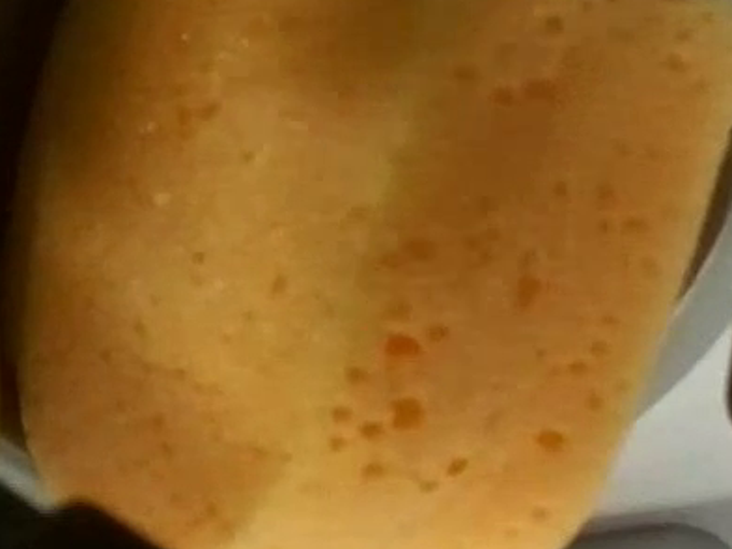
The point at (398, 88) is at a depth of 179 mm.
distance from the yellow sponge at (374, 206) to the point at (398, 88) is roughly 16 mm
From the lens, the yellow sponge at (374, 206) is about 182 mm away.
